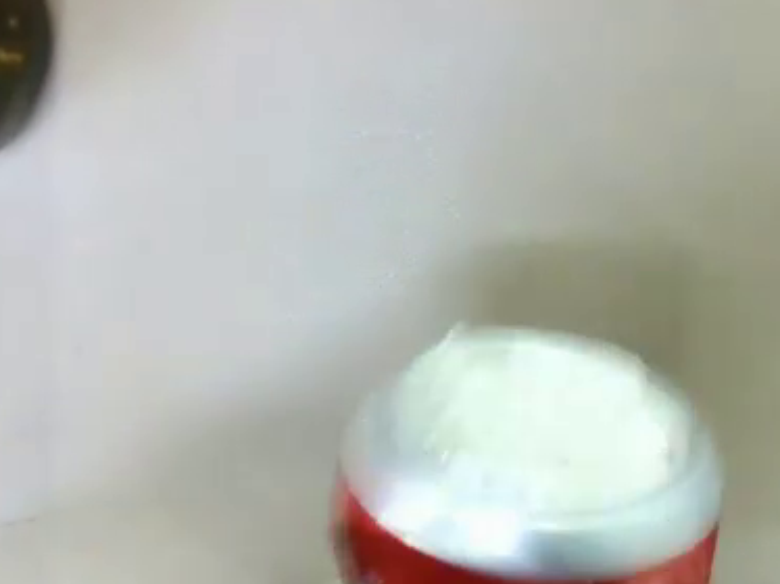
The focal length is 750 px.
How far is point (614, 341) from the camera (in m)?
0.148
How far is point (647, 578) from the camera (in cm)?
10.4
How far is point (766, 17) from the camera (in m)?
0.120
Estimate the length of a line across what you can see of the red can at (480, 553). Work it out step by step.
True size ~ 5.7 cm
Edge pixels: (343, 553), (712, 553)
Size in pixels = 712 - 343 = 369 px
